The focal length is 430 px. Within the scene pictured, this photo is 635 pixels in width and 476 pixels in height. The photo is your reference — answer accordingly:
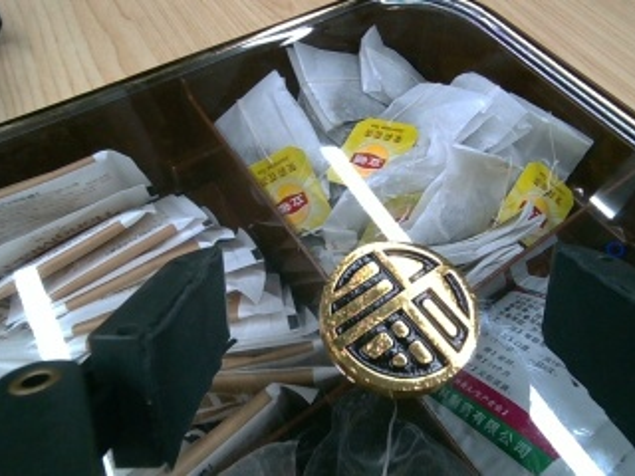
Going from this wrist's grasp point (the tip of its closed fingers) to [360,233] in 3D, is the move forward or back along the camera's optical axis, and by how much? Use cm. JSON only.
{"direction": "forward", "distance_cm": 3.1}

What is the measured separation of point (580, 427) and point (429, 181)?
85 millimetres

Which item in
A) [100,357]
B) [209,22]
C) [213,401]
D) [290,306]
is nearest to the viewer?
[100,357]

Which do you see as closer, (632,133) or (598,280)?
(598,280)

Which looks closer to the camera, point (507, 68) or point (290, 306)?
point (290, 306)

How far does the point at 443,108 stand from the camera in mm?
162

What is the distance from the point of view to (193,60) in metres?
0.164

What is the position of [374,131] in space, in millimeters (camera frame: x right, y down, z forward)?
(22, -41, 166)

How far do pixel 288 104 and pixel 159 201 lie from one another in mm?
70

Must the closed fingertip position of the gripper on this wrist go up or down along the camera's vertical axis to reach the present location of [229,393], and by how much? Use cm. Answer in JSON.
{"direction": "down", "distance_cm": 3.3}

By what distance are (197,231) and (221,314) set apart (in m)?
0.069

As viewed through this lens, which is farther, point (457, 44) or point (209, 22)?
point (209, 22)

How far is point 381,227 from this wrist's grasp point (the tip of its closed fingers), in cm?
3.3

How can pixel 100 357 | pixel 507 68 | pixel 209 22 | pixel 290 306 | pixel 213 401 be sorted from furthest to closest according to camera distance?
pixel 209 22, pixel 507 68, pixel 290 306, pixel 213 401, pixel 100 357

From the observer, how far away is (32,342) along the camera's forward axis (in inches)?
5.07

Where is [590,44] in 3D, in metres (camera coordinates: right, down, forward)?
(0.180, -0.127, 0.269)

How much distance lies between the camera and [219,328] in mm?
90

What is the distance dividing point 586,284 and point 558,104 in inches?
4.73

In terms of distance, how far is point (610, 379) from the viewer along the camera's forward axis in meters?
0.071

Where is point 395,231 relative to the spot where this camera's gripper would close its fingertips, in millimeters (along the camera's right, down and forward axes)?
(9, -9, 31)

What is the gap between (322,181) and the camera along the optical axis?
6.40 inches

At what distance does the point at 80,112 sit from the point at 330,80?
9.3 centimetres

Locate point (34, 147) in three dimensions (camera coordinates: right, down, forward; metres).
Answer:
(-0.094, -0.030, 0.150)

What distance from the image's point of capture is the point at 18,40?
10.43 inches

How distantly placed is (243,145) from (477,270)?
0.102 m

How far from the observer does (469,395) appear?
0.419ft

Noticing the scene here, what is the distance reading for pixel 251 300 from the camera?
134 mm
